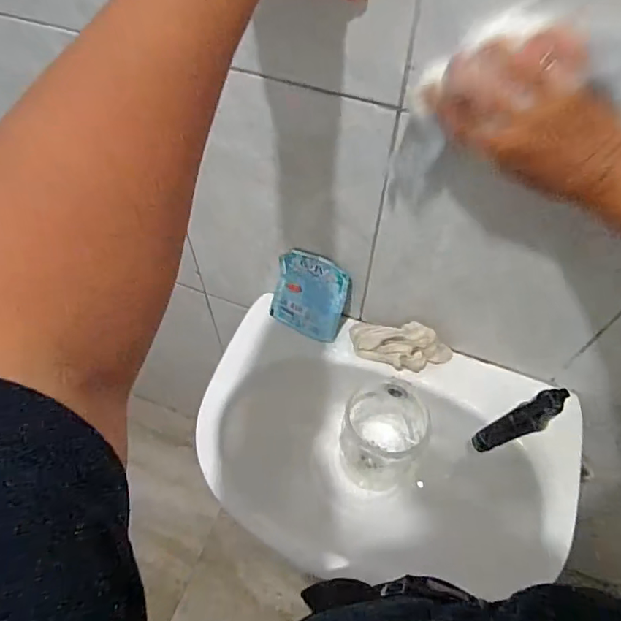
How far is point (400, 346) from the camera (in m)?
0.58
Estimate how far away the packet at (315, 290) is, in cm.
61.4
